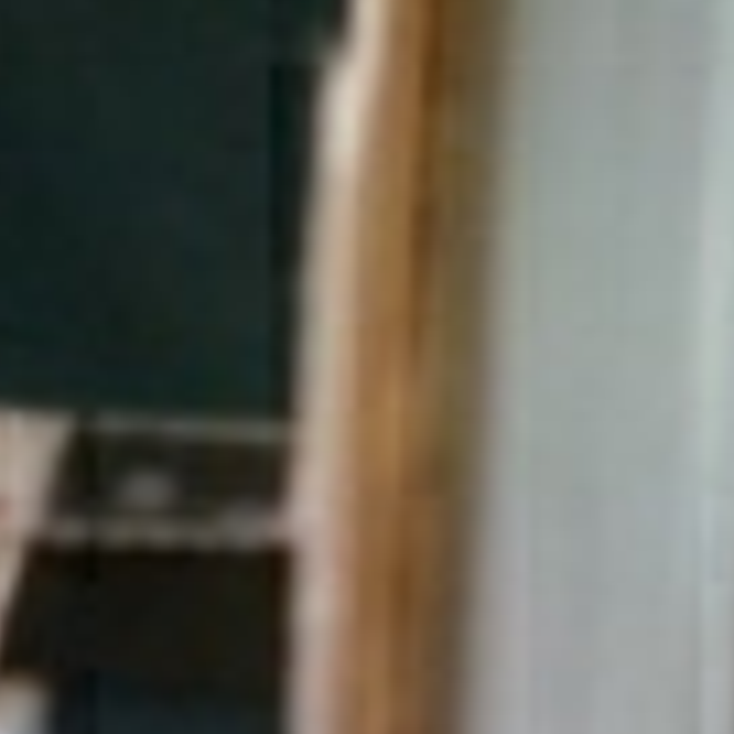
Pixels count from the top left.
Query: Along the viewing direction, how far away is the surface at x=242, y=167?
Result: around 21 inches
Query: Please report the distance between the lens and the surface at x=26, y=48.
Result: around 22 inches
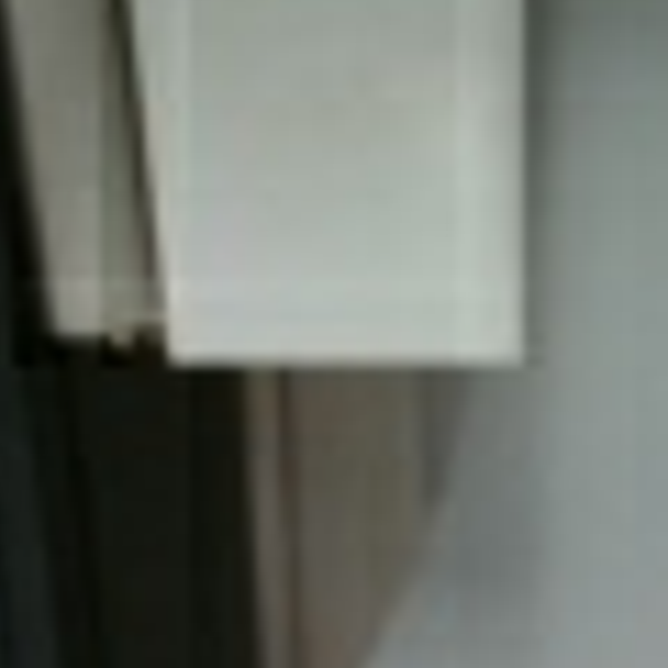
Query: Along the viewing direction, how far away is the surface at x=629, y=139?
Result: around 10 inches
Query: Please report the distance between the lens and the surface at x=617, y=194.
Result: around 10 inches
